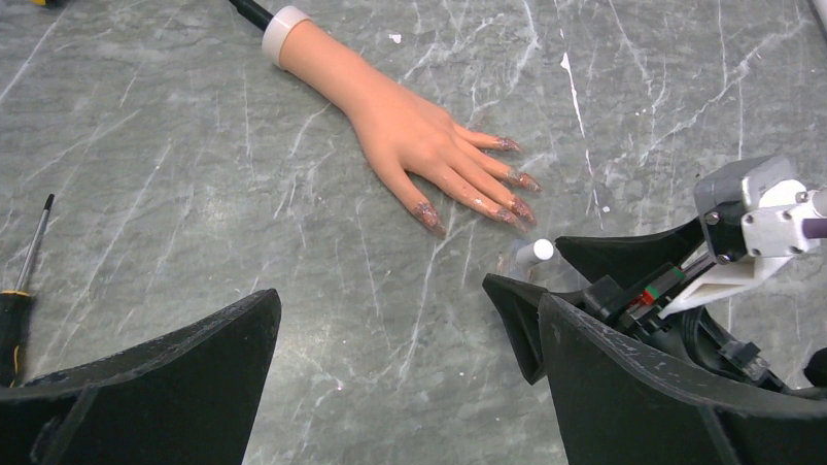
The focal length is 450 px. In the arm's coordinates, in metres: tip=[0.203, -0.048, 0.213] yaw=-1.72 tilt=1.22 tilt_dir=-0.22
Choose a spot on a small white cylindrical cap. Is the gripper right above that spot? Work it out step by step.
Small white cylindrical cap: pixel (272, 38)
Spot straight below the gripper: (361, 356)
Offset right in the picture ~ -0.091 m
Offset up in the picture ~ 0.241 m
Picture right, in the arm's axes = (cos(yaw), sin(yaw)) = (cos(-1.72), sin(-1.72)) = (-0.149, -0.989)
Picture up, in the arm's axes = (-sin(yaw), cos(yaw)) = (0.989, -0.149)
Move = offset right * picture right + offset up * picture up = -0.091 * (-0.149, -0.989) + 0.241 * (0.989, -0.149) = (0.252, 0.054) m
Target = tip + move = (0.203, -0.048) + (0.252, 0.054) = (0.455, 0.006) m
Length of the move = sqrt(0.252**2 + 0.054**2) = 0.258 m
Lined up (within 0.02 m)? 0.258 >= 0.02, so no
